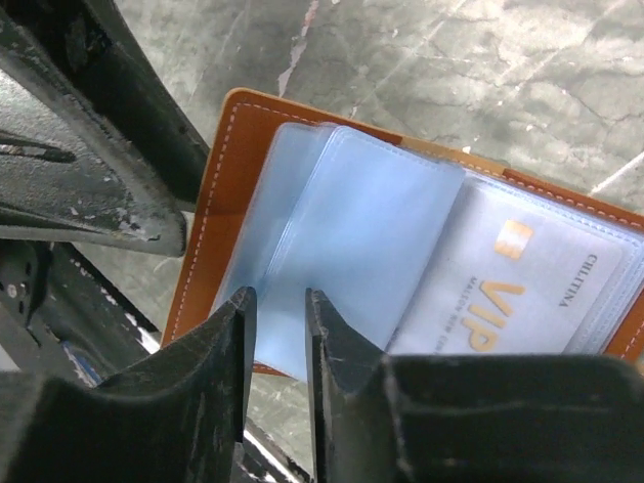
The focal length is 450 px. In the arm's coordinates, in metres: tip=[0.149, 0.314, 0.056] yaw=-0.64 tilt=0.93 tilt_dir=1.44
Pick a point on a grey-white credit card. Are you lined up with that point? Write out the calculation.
Grey-white credit card: at (538, 273)
Going straight down, the gripper lands at: (280, 299)
Error right in the image ≈ 0.072 m
Error up in the image ≈ 0.010 m
Image right, in the arm's axes = (cos(yaw), sin(yaw)) = (cos(-0.64), sin(-0.64)) = (0.802, -0.597)
Image up, in the arm's axes = (-sin(yaw), cos(yaw)) = (0.597, 0.802)
Move = error right · image right + error up · image up = 0.072 · (0.802, -0.597) + 0.010 · (0.597, 0.802) = (0.064, -0.035) m
New position = tip + move = (0.149, 0.314) + (0.064, -0.035) = (0.213, 0.279) m
Length of the move = √(0.064² + (-0.035)²) = 0.073 m
Lined up (within 0.02 m)? 0.073 ≥ 0.02, so no
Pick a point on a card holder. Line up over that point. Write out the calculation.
Card holder: at (258, 112)
Going straight down, the gripper lands at: (280, 299)
Error right in the image ≈ -0.003 m
Error up in the image ≈ 0.060 m
Image right, in the arm's axes = (cos(yaw), sin(yaw)) = (cos(-0.64), sin(-0.64)) = (0.802, -0.597)
Image up, in the arm's axes = (-sin(yaw), cos(yaw)) = (0.597, 0.802)
Move = error right · image right + error up · image up = -0.003 · (0.802, -0.597) + 0.060 · (0.597, 0.802) = (0.033, 0.050) m
New position = tip + move = (0.149, 0.314) + (0.033, 0.050) = (0.182, 0.364) m
Length of the move = √(0.033² + 0.050²) = 0.060 m
Lined up already (within 0.02 m)? 0.060 ≥ 0.02, so no
